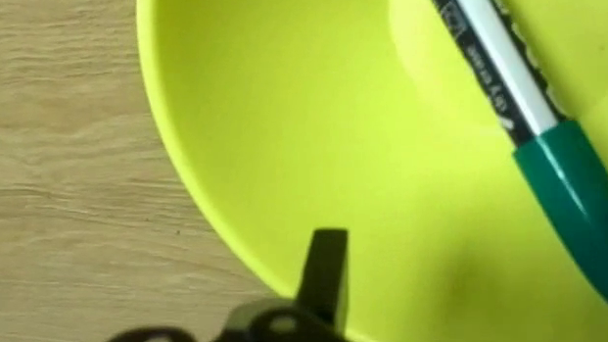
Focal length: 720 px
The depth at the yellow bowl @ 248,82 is 8.8 in.
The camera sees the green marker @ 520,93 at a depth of 8.2 in.
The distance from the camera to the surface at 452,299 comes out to 8.2 in.
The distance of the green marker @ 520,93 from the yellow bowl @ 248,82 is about 3.2 in.
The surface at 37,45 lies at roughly 12.7 in from the camera.
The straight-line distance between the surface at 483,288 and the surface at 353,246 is 1.6 in.
